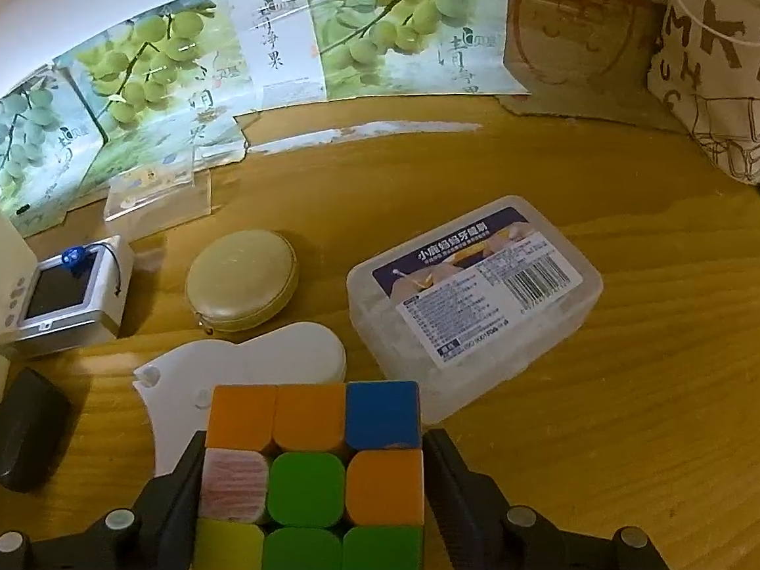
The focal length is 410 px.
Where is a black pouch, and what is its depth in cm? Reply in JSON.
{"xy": [24, 437], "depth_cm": 14.7}
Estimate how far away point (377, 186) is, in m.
0.21
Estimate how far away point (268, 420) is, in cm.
9.6
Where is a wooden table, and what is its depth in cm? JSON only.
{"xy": [644, 460], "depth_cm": 11.9}
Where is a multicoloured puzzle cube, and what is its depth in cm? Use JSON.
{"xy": [312, 490], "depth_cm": 8.7}
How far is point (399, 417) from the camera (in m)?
0.09
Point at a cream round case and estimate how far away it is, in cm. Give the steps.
Position in the image: (244, 278)
Edge pixels: (189, 302), (297, 259)
Span in the image = sqrt((297 - 189)**2 + (302 - 259)**2) = 116 px
Physical span ~ 5.2 cm
Distance = focal length * physical span / span in the image = 410 * 5.2 / 116 = 18.4 cm
